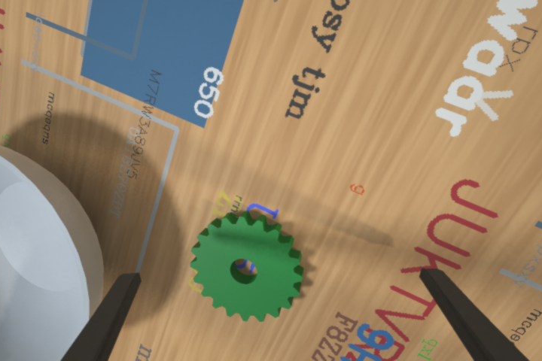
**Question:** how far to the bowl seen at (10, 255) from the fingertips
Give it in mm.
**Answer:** The separation between the fingertips and the bowl measures 172 mm.

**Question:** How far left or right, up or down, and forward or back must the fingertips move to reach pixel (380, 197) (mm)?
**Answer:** For the tool tip to get to pixel (380, 197), move it 42 mm to the right, 22 mm up and 20 mm forward.

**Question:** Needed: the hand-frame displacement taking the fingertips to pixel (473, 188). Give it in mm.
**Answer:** Getting the fingertips onto pixel (473, 188) requires moving 73 mm to the right, 30 mm up and 13 mm forward.

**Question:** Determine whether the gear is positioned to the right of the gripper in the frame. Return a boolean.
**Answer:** False

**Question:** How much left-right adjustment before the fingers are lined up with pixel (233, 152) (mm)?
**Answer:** The arm's lateral step to align the jaws with pixel (233, 152) is 19 mm to the left.

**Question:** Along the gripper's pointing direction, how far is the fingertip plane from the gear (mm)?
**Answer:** The remaining forward travel before the fingers are even with the gear is 20 mm.

